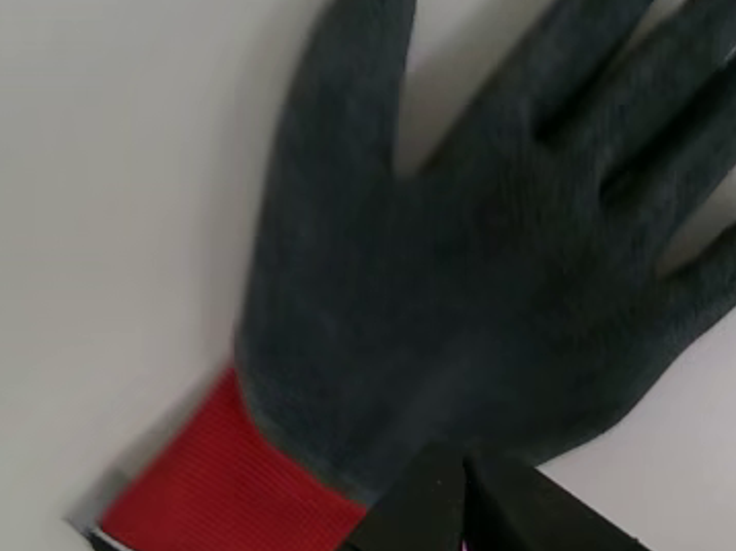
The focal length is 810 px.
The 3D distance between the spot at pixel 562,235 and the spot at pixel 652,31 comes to 0.058 metres.
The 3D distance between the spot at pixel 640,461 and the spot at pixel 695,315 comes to 0.056 metres.
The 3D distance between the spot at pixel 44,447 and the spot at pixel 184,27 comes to 0.133 metres.
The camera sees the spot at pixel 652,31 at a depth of 0.215 metres.
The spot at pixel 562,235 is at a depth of 0.216 metres.
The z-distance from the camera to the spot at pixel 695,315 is 0.217 metres.
